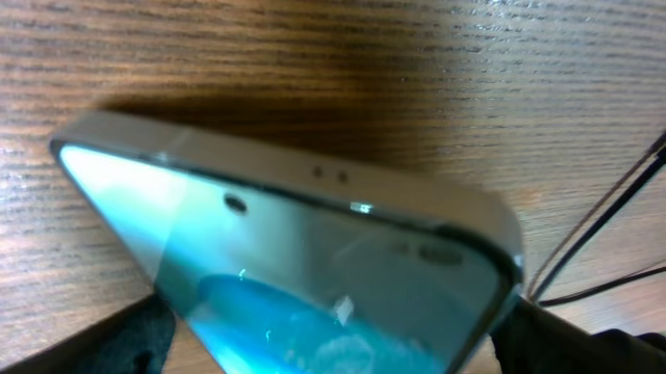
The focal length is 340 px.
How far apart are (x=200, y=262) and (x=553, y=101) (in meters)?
0.099

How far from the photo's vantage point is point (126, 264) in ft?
0.274

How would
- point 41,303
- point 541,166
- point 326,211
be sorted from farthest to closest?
point 541,166 > point 41,303 > point 326,211

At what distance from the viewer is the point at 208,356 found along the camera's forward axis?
5.06 inches

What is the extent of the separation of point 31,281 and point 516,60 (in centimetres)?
12.5

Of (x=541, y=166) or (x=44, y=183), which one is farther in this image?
(x=541, y=166)

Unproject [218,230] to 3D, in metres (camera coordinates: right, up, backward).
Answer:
(-0.023, -0.008, -0.066)

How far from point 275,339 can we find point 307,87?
0.197 ft

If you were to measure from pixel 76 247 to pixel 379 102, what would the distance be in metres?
0.075

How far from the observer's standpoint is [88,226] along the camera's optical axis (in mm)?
73

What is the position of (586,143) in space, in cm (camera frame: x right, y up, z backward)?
(8.4, 1.5, -11.1)

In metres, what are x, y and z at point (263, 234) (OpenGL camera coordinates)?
(-0.014, -0.009, -0.066)

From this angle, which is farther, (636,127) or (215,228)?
(636,127)

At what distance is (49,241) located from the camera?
7.2 centimetres

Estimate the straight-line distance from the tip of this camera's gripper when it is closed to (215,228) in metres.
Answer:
0.045

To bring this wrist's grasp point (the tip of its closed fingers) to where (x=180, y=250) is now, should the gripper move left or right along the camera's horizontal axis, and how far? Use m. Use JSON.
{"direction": "left", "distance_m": 0.031}

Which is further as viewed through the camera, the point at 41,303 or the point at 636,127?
the point at 636,127

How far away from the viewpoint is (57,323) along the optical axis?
0.296 feet

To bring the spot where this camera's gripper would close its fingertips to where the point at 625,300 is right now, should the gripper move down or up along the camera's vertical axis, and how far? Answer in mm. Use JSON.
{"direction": "down", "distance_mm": 67}

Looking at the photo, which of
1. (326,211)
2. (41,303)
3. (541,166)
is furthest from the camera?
(541,166)

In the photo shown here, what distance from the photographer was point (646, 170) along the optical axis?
0.138 m

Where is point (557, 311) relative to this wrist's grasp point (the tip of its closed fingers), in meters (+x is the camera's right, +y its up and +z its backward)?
(0.165, -0.057, -0.151)

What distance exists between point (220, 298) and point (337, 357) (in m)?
0.033

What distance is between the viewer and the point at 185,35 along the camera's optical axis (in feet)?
0.178

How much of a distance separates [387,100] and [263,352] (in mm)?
70

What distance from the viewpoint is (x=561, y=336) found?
0.067 m

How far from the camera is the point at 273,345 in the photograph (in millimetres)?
84
